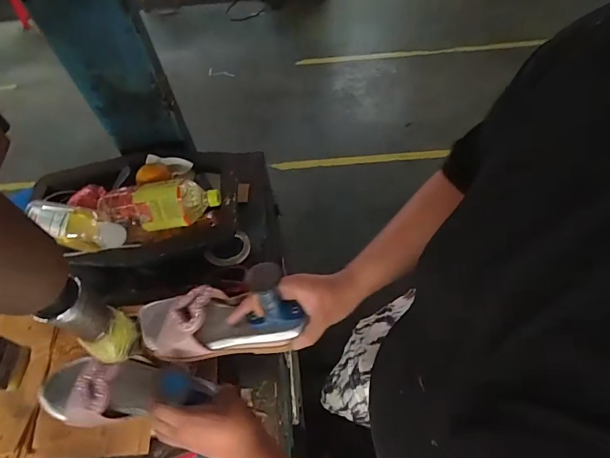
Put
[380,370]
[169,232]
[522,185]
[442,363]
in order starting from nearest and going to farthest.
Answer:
[442,363] → [522,185] → [380,370] → [169,232]

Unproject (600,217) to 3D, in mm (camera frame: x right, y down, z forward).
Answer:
(242, -9, 321)

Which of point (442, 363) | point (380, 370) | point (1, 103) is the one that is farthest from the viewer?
point (1, 103)

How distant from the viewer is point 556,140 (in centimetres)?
32.0

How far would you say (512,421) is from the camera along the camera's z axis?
213mm

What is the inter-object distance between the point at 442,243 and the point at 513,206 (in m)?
0.069

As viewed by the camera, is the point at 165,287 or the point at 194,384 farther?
the point at 165,287

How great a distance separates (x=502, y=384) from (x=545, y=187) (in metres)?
0.190

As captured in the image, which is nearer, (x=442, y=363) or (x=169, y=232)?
(x=442, y=363)

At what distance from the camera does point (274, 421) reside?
70.1 cm

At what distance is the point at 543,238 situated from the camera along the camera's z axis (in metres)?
0.345

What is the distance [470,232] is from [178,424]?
395 millimetres

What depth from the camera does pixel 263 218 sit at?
0.984 meters

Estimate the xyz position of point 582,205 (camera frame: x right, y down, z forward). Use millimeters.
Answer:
(232, -20, 328)

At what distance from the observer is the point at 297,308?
506 mm

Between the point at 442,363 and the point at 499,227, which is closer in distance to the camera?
the point at 442,363

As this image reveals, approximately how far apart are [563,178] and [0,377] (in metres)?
0.668

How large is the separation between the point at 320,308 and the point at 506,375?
287 millimetres

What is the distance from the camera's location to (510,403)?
22.0 centimetres

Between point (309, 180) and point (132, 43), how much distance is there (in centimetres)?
145.1

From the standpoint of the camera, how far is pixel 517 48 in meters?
2.283

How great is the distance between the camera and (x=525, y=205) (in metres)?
0.349

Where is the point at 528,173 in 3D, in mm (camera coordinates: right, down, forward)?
(193, -48, 339)
